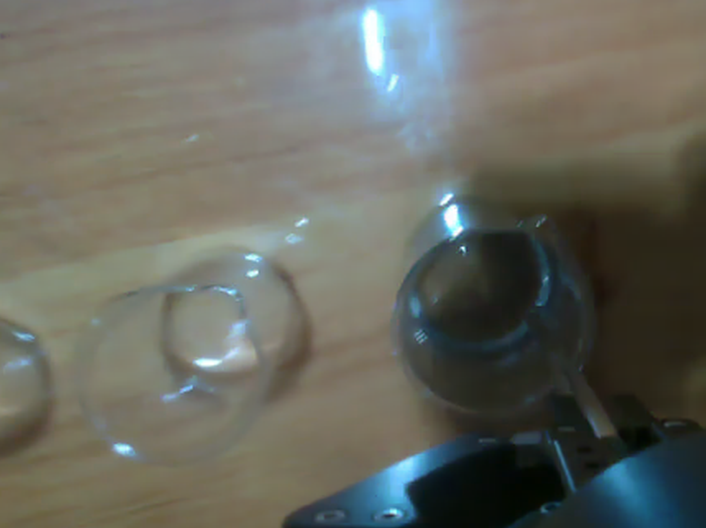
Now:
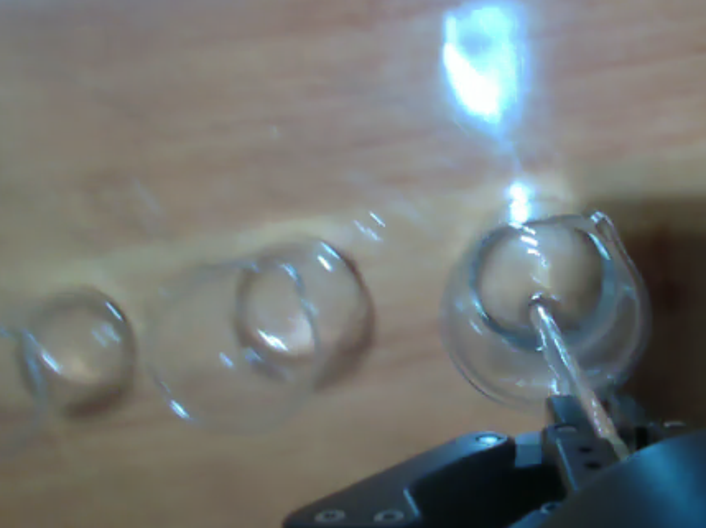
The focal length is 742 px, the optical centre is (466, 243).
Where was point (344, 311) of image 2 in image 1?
[279, 324]
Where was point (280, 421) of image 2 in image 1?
[216, 441]
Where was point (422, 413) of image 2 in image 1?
[365, 420]
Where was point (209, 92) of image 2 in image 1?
[117, 102]
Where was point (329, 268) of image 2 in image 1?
[260, 280]
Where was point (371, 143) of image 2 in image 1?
[296, 149]
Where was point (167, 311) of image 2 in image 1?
[84, 336]
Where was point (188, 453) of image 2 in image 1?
[118, 482]
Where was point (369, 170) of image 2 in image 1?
[296, 176]
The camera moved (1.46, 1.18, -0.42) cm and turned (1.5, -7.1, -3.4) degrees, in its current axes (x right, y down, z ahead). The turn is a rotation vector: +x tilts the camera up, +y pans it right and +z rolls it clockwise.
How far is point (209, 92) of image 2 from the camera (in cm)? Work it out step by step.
In image 1: (117, 102)
Lens distortion: small
With the camera's turn undone = (117, 102) rotated by (-1.5, 7.1, 3.4) degrees = (233, 111)
Parallax in x = 233 - 209 = 24 px
Pixels from centre = 233 - 466 = -233 px
Depth = (focal length * move right - pixels from centre * move ahead) / parallax = (742 * 1.46 - (-233) * (-0.42)) / 24 = (1083.32 - 97.86) / 24 = 985.46 / 24 = 41.1 cm
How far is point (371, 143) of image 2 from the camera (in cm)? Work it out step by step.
In image 1: (296, 149)
Lens distortion: small
With the camera's turn undone = (296, 149) rotated by (-1.5, 7.1, 3.4) degrees = (396, 163)
Parallax in x = 396 - 371 = 25 px
Pixels from centre = 396 - 466 = -70 px
Depth = (focal length * move right - pixels from centre * move ahead) / parallax = (742 * 1.46 - (-70) * (-0.42)) / 25 = (1083.32 - 29.4) / 25 = 1053.92 / 25 = 42.2 cm
